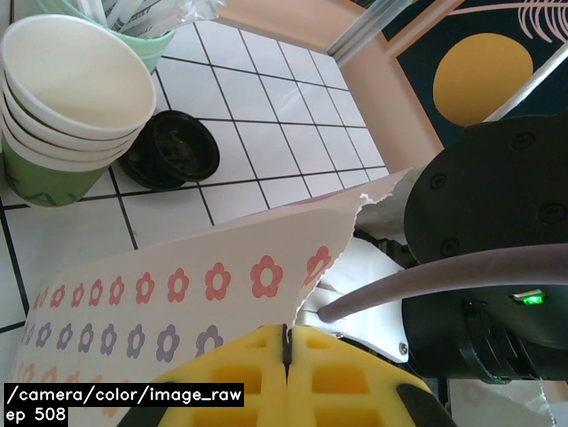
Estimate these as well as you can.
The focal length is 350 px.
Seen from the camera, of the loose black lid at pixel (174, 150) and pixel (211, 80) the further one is pixel (211, 80).
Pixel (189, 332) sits 5.2 inches from the camera.
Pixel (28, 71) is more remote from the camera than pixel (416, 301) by 1.8 inches.
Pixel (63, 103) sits 10.7 inches from the camera.
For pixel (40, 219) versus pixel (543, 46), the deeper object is pixel (543, 46).
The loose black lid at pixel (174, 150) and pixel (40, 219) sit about 6.1 inches from each other.
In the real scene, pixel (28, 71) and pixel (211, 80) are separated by 13.0 inches, point to point.
